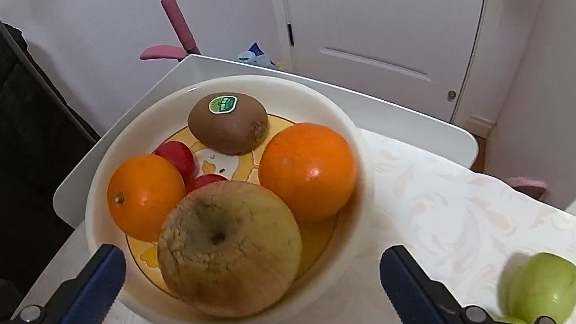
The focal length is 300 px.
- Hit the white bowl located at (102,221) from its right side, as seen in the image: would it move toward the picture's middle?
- no
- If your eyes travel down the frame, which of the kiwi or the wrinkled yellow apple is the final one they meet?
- the wrinkled yellow apple
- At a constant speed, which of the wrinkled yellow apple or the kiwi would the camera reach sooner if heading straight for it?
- the wrinkled yellow apple
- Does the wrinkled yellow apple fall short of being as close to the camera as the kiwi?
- no
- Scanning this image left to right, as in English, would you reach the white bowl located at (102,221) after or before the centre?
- before
